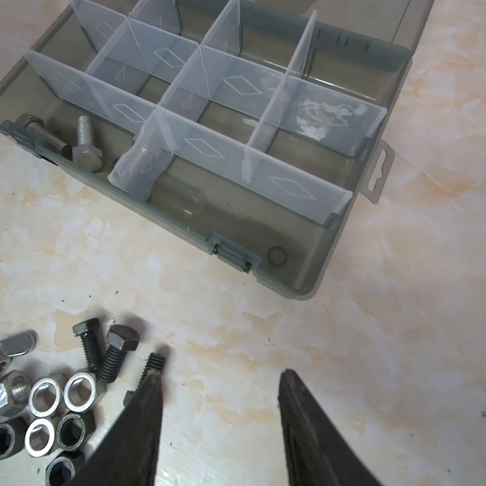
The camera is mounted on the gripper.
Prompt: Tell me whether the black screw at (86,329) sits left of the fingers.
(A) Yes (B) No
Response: (A)

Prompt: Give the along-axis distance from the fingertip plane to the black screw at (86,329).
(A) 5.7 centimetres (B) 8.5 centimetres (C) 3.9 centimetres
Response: (B)

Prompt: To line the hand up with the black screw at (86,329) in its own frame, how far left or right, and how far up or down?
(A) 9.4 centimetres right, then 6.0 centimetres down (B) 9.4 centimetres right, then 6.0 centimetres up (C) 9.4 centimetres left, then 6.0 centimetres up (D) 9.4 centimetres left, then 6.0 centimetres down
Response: (D)

